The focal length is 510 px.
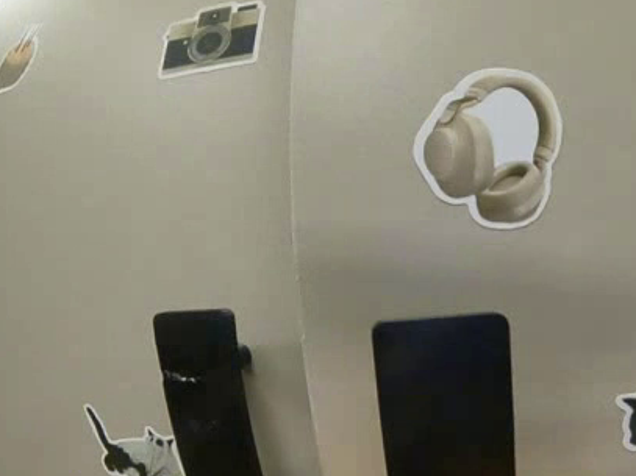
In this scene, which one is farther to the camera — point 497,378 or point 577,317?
point 577,317

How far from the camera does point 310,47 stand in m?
0.167

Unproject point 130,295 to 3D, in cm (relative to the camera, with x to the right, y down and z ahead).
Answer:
(-8.4, 2.6, 20.9)

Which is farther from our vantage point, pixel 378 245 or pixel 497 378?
pixel 378 245

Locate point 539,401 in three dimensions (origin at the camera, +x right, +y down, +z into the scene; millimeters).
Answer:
(70, 60, 141)

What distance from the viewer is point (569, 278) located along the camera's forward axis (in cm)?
14.2

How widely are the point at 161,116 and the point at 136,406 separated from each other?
14.3 cm

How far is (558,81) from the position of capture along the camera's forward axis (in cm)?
14.7

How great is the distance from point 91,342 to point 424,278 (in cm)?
15.9

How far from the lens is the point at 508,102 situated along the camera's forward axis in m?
0.150

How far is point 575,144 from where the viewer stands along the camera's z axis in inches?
5.69

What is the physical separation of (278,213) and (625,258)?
0.412 feet

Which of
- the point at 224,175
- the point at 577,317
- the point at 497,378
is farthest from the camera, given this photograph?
the point at 224,175

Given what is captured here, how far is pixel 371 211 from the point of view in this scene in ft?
0.512

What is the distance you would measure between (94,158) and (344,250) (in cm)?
14.2

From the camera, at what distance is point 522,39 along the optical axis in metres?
0.151

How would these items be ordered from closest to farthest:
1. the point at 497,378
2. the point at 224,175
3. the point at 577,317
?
the point at 497,378
the point at 577,317
the point at 224,175

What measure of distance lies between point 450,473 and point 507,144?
11.3 centimetres

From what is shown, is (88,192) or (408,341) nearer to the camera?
(408,341)

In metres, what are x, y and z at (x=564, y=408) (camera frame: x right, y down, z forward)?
(0.078, 0.063, 0.139)

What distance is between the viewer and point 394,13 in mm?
161

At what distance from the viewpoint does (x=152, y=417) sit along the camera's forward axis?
20.3 centimetres

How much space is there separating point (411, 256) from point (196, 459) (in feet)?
0.367
